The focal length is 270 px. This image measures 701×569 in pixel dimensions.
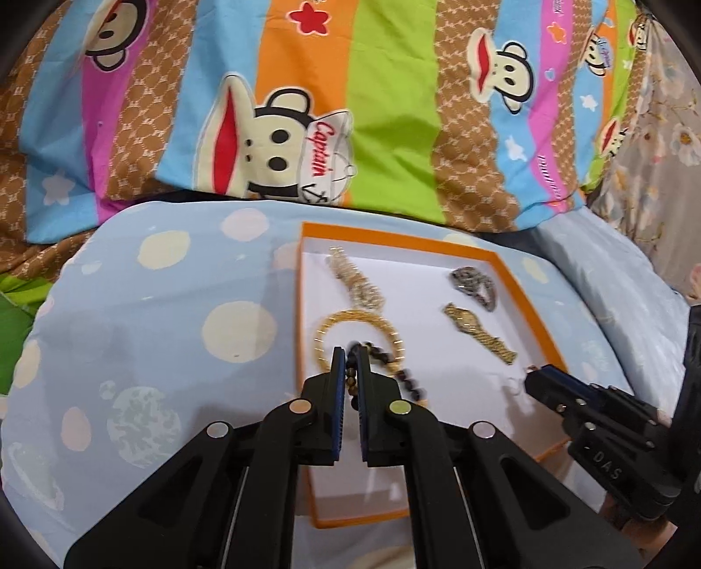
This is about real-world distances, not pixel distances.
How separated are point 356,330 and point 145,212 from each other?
25.7cm

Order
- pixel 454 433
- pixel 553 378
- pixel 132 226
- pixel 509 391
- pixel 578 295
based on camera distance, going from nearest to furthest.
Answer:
pixel 454 433 < pixel 553 378 < pixel 509 391 < pixel 132 226 < pixel 578 295

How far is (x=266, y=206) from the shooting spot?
26.8cm

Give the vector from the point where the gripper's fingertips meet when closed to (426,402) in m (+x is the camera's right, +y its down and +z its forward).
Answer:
(0.050, 0.041, 0.027)

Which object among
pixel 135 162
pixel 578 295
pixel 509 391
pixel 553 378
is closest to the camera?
pixel 553 378

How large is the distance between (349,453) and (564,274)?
43.9 cm

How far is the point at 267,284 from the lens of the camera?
0.20 m

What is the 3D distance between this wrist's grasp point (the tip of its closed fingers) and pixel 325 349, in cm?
4.2

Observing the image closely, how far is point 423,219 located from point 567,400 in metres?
0.32

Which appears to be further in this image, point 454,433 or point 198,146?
point 198,146

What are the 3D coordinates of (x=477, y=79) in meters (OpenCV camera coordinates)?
(0.239, -0.384, 0.354)

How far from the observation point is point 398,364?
171 millimetres

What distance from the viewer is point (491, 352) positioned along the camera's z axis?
0.20 m

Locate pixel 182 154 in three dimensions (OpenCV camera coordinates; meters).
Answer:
(-0.217, -0.168, 0.271)

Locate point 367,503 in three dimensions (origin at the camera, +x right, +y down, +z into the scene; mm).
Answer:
(9, 114, 106)

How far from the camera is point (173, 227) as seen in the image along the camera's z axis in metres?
0.22

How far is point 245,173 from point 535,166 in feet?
1.88

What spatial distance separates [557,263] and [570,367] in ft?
0.75

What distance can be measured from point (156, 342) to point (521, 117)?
693 millimetres

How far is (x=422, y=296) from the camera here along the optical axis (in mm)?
228

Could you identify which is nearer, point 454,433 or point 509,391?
point 454,433

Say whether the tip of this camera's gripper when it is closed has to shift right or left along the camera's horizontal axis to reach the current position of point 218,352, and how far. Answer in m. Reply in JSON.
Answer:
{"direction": "left", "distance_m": 0.081}

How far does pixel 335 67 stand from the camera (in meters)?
0.29

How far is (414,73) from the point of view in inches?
12.53

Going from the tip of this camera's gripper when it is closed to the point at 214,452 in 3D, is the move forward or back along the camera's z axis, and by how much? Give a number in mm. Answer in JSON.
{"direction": "back", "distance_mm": 78}

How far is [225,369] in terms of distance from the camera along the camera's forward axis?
0.470 feet

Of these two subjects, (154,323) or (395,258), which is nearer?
(154,323)
